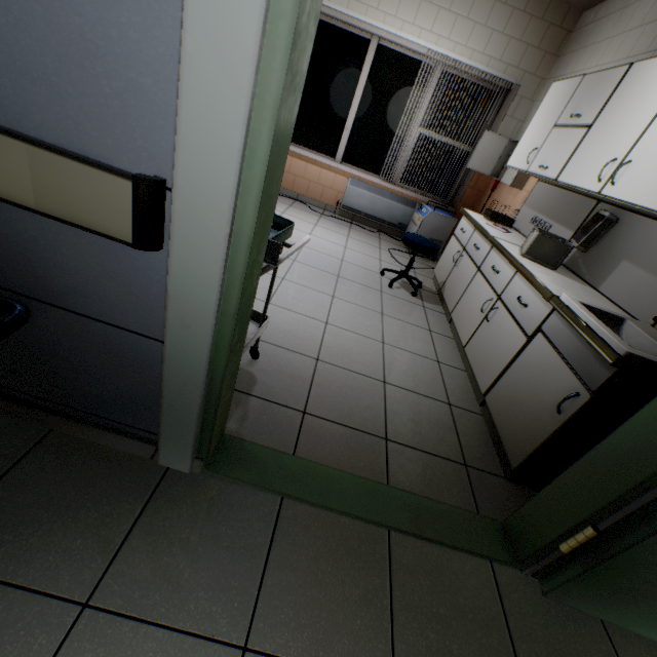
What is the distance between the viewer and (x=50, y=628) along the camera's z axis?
0.93 meters

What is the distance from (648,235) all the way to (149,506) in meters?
3.22

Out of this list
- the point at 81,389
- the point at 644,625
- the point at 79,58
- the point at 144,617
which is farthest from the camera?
the point at 644,625

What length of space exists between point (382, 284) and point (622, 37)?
127 inches

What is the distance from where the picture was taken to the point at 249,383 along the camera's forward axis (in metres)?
1.91

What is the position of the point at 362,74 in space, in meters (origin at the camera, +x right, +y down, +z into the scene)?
(0.49, -3.65, 4.72)

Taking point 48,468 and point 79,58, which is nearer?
point 79,58

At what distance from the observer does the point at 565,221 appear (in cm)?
303

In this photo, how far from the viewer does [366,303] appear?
325 centimetres

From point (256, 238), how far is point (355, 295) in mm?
2480

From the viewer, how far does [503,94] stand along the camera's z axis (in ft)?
15.1

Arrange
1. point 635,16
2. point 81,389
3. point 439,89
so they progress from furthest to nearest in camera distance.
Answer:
1. point 439,89
2. point 635,16
3. point 81,389

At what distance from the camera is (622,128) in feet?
7.01

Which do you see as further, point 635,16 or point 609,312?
point 635,16

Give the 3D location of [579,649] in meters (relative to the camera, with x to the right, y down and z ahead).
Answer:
(1.01, 1.30, 1.33)

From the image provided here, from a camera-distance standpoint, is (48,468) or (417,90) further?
(417,90)

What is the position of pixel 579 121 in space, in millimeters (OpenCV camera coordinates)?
(1998, -1647, 2615)

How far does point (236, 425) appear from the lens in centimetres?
166

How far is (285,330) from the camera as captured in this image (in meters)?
2.45

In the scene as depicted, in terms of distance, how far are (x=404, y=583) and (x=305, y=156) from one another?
5482 millimetres

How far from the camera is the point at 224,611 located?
1.08 metres

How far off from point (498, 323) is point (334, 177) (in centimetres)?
394

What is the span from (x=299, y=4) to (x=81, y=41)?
1.52 ft
